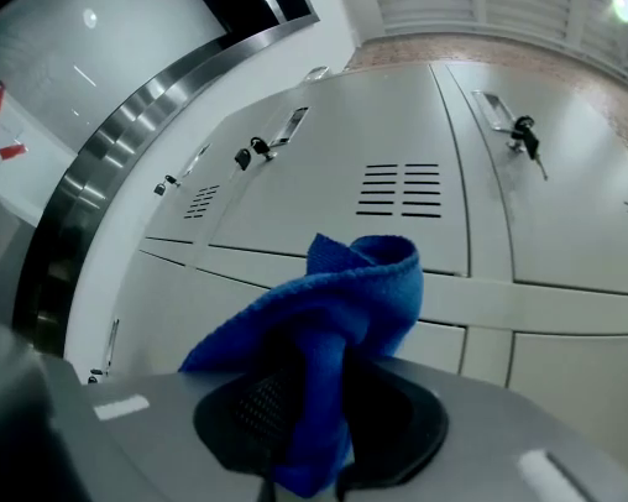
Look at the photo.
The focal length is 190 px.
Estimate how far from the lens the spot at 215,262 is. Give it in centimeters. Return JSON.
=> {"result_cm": 19}
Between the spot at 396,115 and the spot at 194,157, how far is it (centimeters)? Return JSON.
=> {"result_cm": 49}
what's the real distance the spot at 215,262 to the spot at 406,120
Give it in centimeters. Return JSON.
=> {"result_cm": 27}
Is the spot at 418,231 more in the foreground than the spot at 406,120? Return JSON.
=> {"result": true}
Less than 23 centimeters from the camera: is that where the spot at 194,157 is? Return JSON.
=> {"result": false}
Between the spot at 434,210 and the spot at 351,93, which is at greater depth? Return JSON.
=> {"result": "spot at 351,93"}
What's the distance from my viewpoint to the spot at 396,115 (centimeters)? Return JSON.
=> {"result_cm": 19}
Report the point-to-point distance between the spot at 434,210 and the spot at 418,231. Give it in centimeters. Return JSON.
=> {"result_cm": 2}
